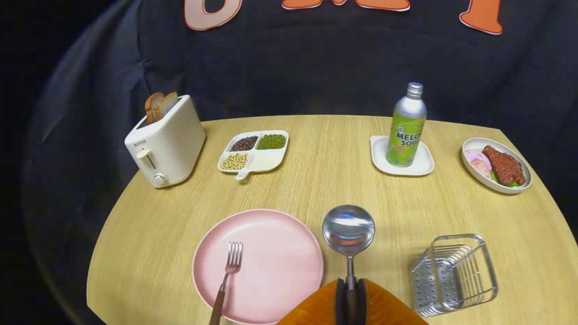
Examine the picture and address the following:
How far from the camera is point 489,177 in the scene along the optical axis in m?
0.331

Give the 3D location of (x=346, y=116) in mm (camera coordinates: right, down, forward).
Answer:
(158, -154, 623)

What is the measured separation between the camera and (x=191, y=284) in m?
0.283

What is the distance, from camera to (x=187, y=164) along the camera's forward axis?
0.484m

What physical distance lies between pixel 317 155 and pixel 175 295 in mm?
422

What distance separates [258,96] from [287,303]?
699 millimetres

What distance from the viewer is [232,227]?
347 mm

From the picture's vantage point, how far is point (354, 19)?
0.482 m

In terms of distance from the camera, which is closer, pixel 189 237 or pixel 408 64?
pixel 189 237

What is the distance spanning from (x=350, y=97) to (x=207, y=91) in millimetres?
530

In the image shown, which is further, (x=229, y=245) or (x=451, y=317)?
(x=229, y=245)

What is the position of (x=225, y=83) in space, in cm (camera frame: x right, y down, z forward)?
(-24.3, -32.4, 75.2)

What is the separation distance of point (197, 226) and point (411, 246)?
1.194ft

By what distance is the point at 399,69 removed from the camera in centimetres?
54.8

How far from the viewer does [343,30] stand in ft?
1.688

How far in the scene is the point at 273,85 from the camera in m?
0.707

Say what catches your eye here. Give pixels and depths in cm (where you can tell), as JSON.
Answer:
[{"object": "plate", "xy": [276, 255], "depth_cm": 30.3}, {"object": "spoon", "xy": [350, 235]}]

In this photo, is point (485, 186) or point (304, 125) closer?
point (485, 186)
